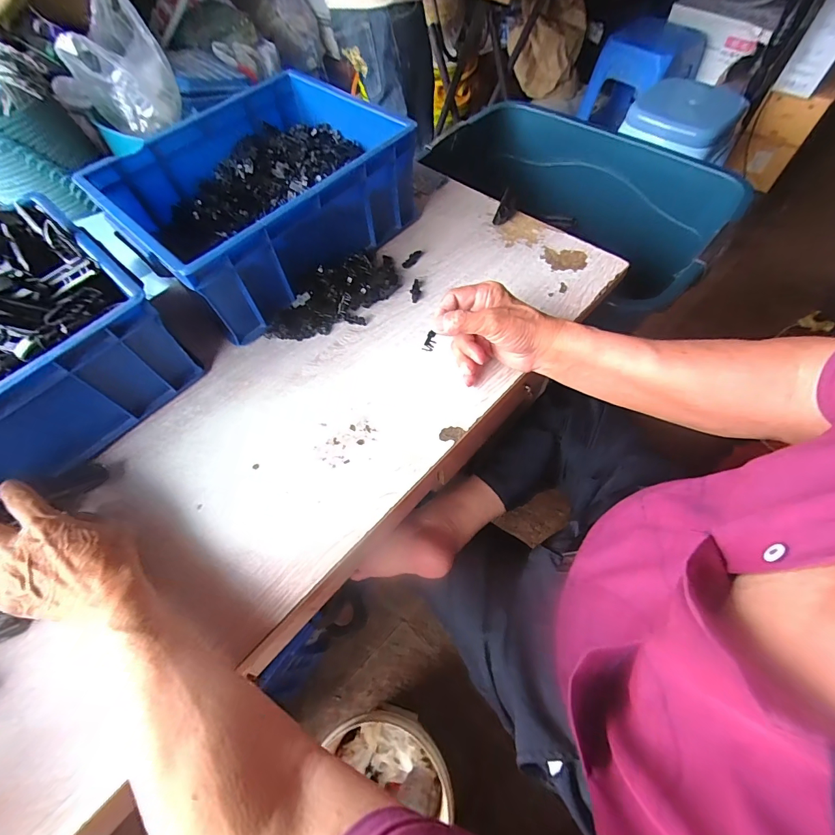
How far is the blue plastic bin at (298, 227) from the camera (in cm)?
53.1
